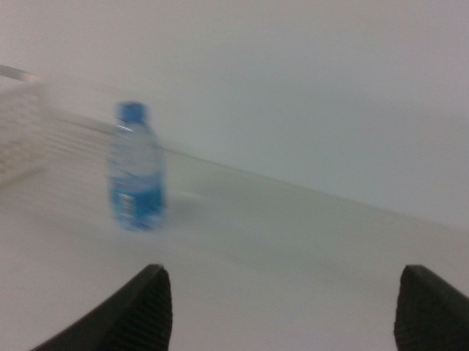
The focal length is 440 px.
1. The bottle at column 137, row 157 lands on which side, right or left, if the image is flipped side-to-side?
Right.
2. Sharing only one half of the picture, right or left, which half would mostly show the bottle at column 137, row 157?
Left.
